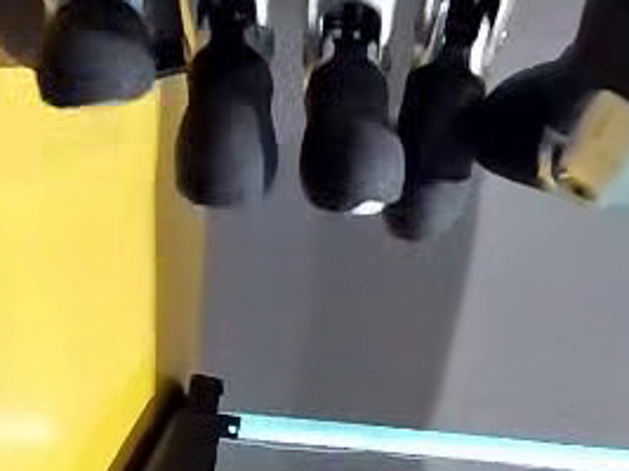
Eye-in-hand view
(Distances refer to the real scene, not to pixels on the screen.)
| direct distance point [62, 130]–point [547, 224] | 690 millimetres |
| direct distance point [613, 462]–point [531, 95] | 907 millimetres |
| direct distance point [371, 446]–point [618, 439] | 292 millimetres |
